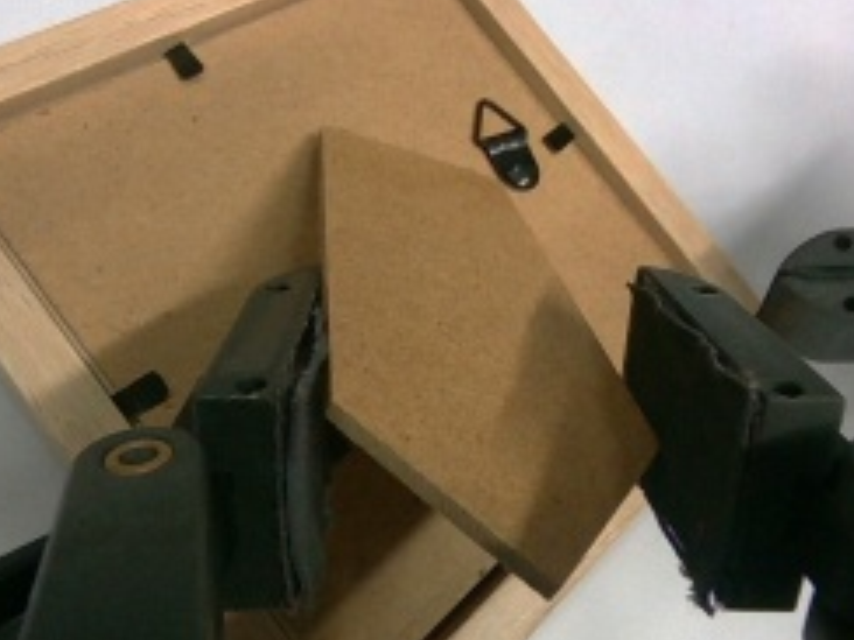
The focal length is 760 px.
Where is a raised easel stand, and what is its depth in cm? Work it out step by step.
Location: (467, 358)
Endpoints: (323, 226), (633, 489)
Size in pixels = sqrt((633 - 323)^2 + (489 - 226)^2) = 407 px
Real size: about 4.9 cm
Distance from the camera = focal length * real size / size in pixels = 760 * 4.9 / 407 = 9.1 cm
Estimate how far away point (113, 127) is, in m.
0.121
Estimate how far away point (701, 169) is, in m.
0.205
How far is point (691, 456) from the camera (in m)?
0.078
